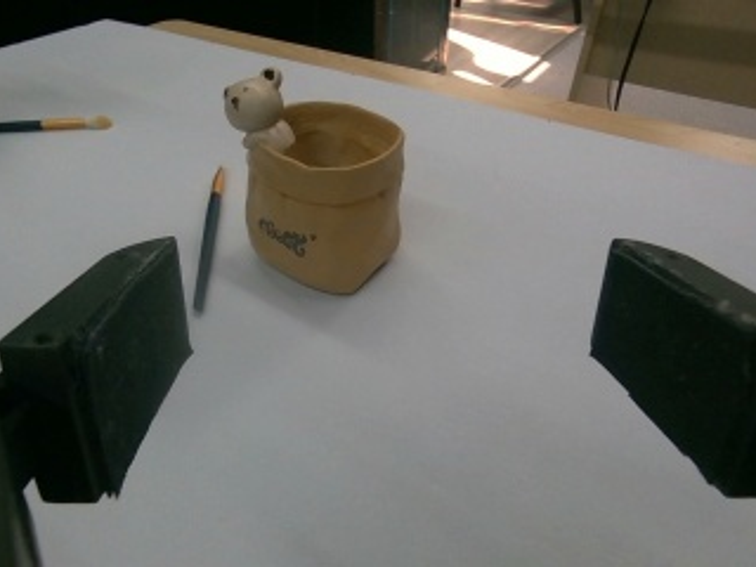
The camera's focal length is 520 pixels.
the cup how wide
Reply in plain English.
To fit around the cup, the fingers should spread 77 millimeters.
